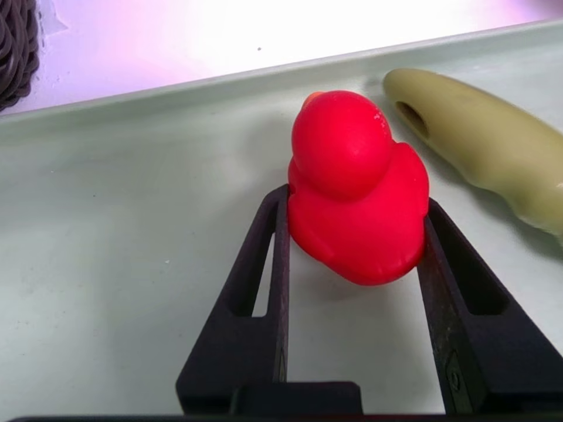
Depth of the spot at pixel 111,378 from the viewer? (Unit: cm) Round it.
14 cm
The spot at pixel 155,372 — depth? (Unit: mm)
136 mm
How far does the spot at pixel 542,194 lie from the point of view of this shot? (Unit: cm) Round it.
11 cm
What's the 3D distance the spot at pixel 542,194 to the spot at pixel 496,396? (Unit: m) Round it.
0.07 m
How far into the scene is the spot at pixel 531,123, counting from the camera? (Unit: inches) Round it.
4 in
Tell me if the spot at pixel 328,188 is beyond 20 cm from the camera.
no
